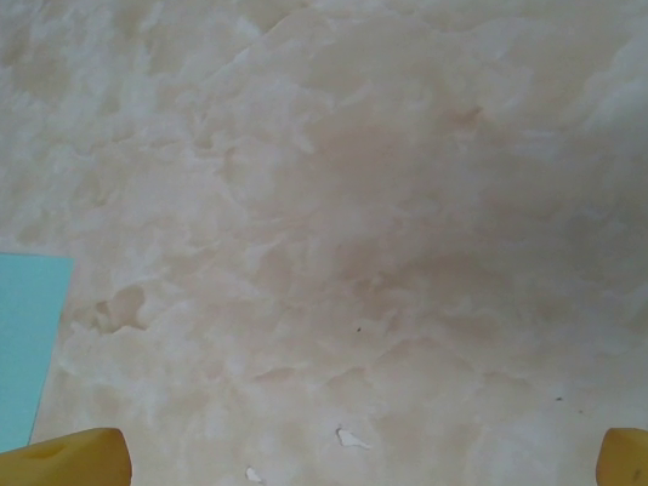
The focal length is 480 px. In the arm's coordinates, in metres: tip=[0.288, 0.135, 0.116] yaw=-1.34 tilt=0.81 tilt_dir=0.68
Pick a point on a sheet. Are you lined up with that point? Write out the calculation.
Sheet: at (10, 342)
Where the gripper would land if lowered straight down: (475, 426)
Gap right in the picture ~ -0.300 m
Gap up in the picture ~ 0.047 m
Picture right, in the arm's axes = (cos(yaw), sin(yaw)) = (cos(-1.34), sin(-1.34)) = (0.229, -0.973)
Picture up, in the arm's axes = (-sin(yaw), cos(yaw)) = (0.973, 0.229)
Move = gap right * picture right + gap up * picture up = -0.300 * (0.229, -0.973) + 0.047 * (0.973, 0.229) = (-0.023, 0.303) m
New position = tip + move = (0.288, 0.135) + (-0.023, 0.303) = (0.265, 0.438) m
Length of the move = sqrt((-0.023)**2 + 0.303**2) = 0.304 m
Lined up (within 0.02 m)? 0.304 >= 0.02, so no
